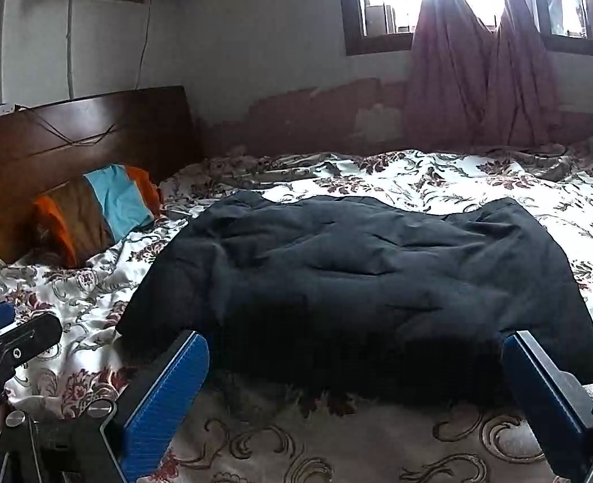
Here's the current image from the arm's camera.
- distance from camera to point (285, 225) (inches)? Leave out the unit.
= 17
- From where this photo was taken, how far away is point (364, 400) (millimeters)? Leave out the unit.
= 294
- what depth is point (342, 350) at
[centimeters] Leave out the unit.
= 30
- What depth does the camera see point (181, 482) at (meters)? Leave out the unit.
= 0.27
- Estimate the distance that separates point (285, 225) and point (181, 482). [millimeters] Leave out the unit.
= 322
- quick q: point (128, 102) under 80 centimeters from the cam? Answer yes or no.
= No
